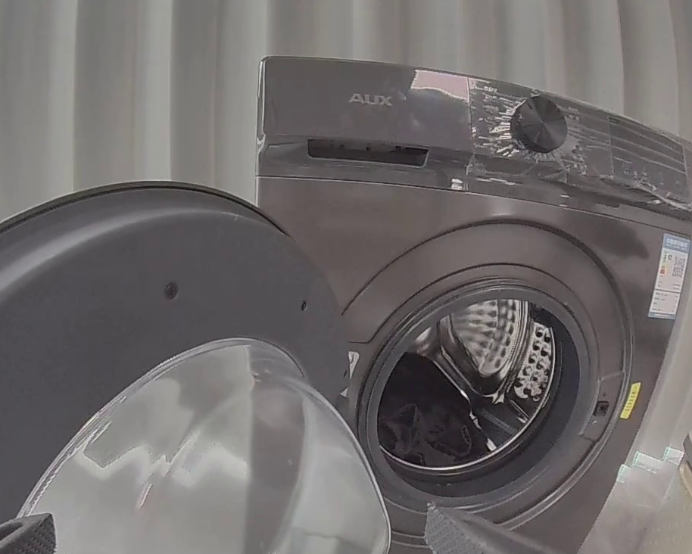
the spot at pixel x=424, y=368 depth estimate	29.3 inches.
the spot at pixel x=195, y=417 depth estimate	7.0 inches.
the spot at pixel x=589, y=426 depth estimate	20.4 inches.
the spot at pixel x=185, y=407 depth estimate	6.9 inches.
the spot at pixel x=399, y=421 depth estimate	24.8 inches.
the spot at pixel x=72, y=152 depth estimate	25.7 inches.
depth to the spot at pixel x=91, y=484	5.0 inches.
